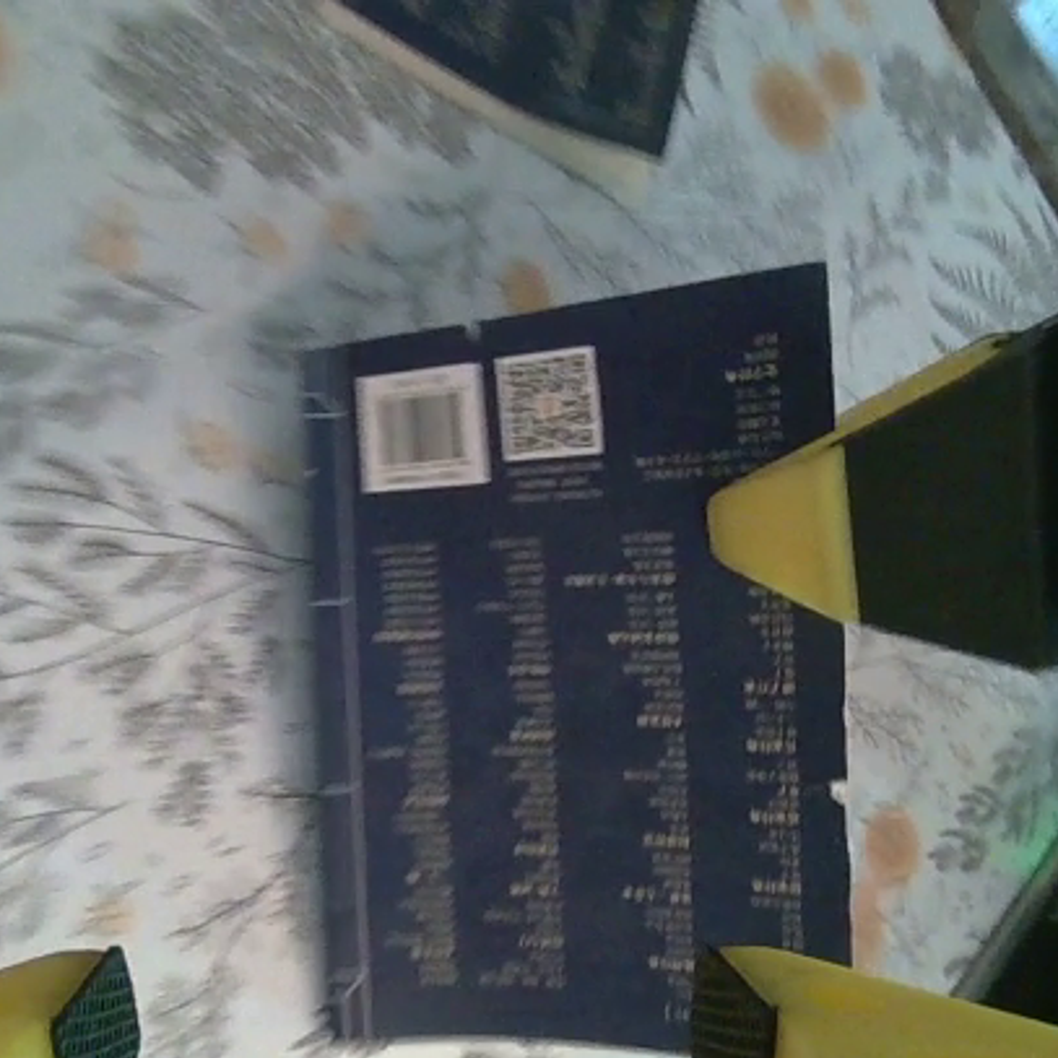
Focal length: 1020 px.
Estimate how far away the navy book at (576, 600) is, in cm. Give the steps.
Real size: about 17.4 cm
Edges: (565, 309), (593, 1041)
Apparent size = sqrt((593 - 565)^2 + (1041 - 309)^2) = 733 px
Distance from the camera = focal length * real size / apparent size = 1020 * 17.4 / 733 = 24.2 cm
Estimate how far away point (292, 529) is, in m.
0.294
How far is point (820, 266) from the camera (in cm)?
20.4
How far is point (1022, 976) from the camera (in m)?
0.382
